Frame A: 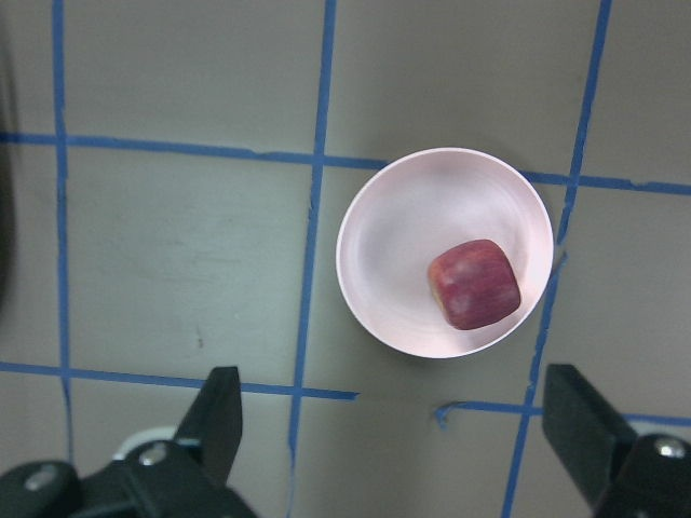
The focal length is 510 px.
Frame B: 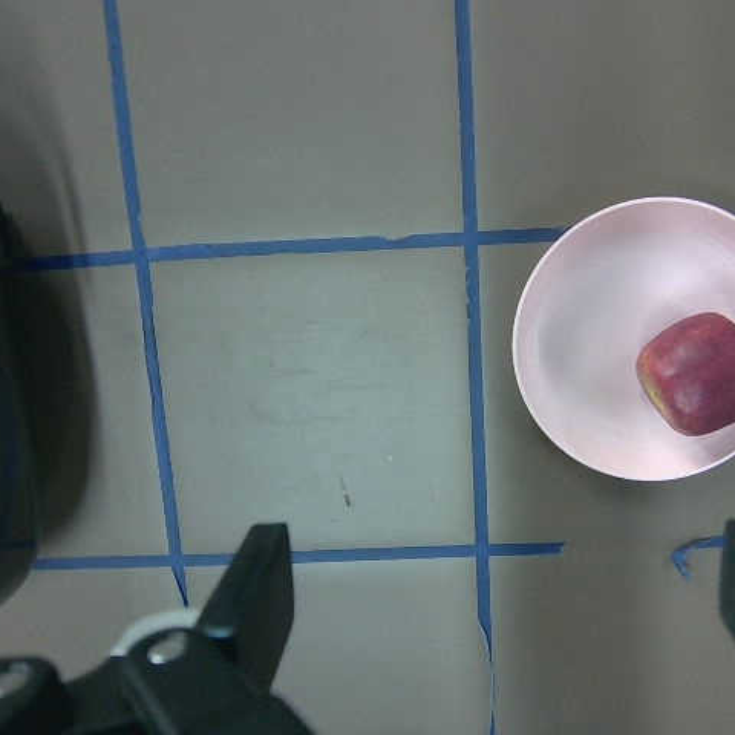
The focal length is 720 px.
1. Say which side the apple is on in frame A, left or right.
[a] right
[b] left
a
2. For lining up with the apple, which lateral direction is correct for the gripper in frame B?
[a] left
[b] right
b
